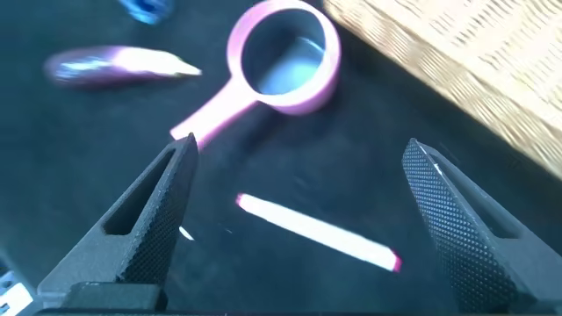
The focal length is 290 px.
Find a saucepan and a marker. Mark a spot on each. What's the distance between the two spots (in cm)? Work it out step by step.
Saucepan: at (285, 61), depth ≈ 29.0 cm
Marker: at (317, 230), depth ≈ 27.1 cm
Offset in the image plane ≈ 17.0 cm
Depth offset = 29.0 − 27.1 = 1.9 cm
Straight-line distance = √(offset in the image plane² + depth offset²) = √(17.0² + 1.9²) = 17.1 cm
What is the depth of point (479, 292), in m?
0.075
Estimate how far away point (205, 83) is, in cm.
30.9
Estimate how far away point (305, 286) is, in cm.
27.0
